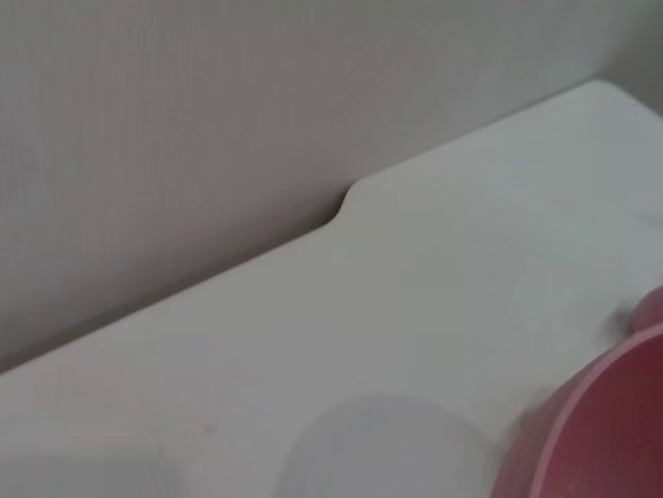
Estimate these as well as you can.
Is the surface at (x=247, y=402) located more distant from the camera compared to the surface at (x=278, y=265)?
no
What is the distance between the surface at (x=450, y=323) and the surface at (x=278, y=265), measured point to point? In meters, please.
roughly 0.112 m
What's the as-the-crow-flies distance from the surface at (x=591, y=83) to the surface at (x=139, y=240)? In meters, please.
roughly 0.484 m
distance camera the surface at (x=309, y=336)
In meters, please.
roughly 0.358 m
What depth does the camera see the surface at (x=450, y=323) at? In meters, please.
roughly 0.388 m
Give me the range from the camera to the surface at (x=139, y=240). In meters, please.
roughly 0.355 m
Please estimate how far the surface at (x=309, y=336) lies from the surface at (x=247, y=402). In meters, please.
roughly 0.055 m
